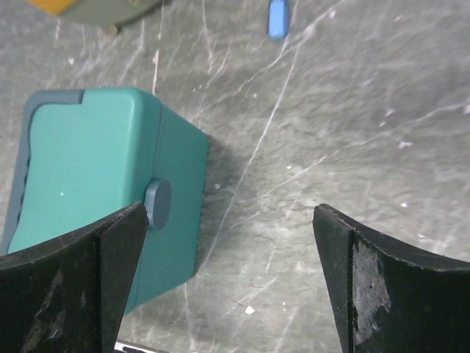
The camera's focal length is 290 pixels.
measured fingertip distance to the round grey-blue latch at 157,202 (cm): 13.7
